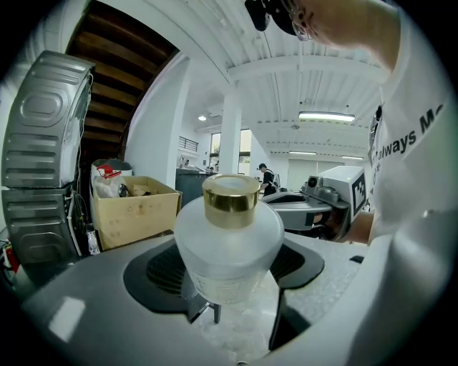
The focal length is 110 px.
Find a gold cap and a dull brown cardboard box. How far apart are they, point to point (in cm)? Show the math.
Gold cap: pixel (230, 194), depth ≈ 6.4 cm
Dull brown cardboard box: pixel (139, 211), depth ≈ 50.7 cm
Gap in the image plane ≈ 54.9 cm
Depth gap = 50.7 − 6.4 = 44.3 cm
Distance = √(gap in the image plane² + depth gap²) = √(54.9² + 44.3²) = 70.5 cm
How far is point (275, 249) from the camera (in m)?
0.070
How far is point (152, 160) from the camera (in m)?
1.058
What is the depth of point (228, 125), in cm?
163.7
